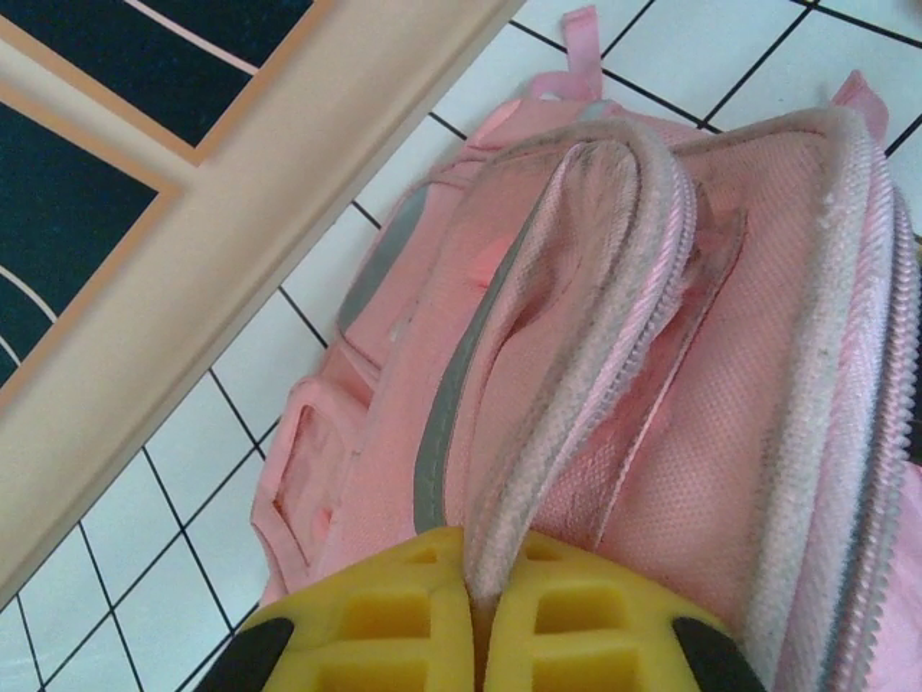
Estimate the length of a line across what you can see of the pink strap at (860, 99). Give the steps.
Actual span ≈ 3.5 cm
Opposite edges: (843, 84), (887, 123)
Span in pixels = √((887 − 843)² + (123 − 84)²) = 59 px
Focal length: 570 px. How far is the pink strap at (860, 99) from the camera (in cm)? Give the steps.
Distance from the camera = focal length × actual span / span in pixels = 570 × 3.5 / 59 = 33.8 cm
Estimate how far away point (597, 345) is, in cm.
7.8
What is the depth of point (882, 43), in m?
0.34
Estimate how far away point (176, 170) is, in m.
0.42
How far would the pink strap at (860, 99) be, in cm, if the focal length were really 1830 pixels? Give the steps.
Distance from the camera = focal length × actual span / span in pixels = 1830 × 3.5 / 59 = 108.6 cm
